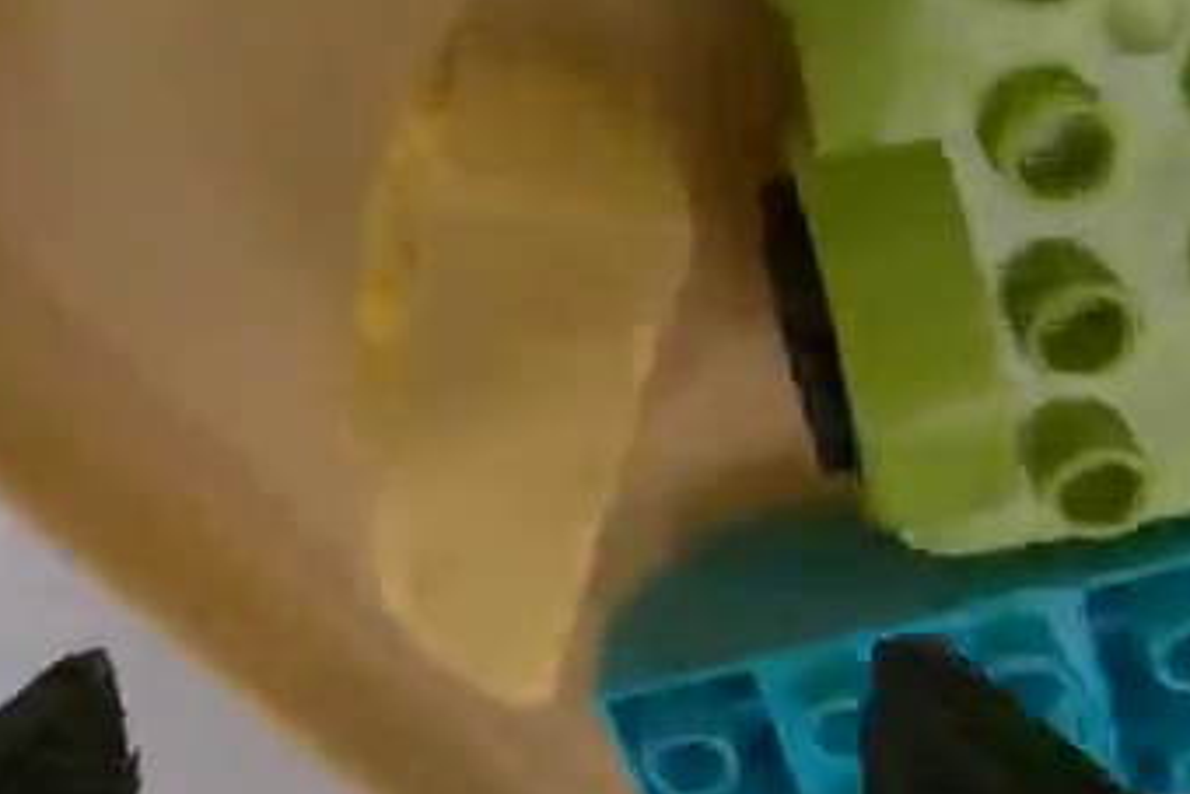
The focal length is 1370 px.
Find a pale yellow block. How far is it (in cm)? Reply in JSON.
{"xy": [537, 355], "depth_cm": 10.7}
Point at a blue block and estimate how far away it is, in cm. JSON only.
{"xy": [782, 743], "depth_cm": 13.9}
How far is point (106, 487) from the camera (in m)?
0.144
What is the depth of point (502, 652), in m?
0.119
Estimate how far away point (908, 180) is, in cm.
10.6
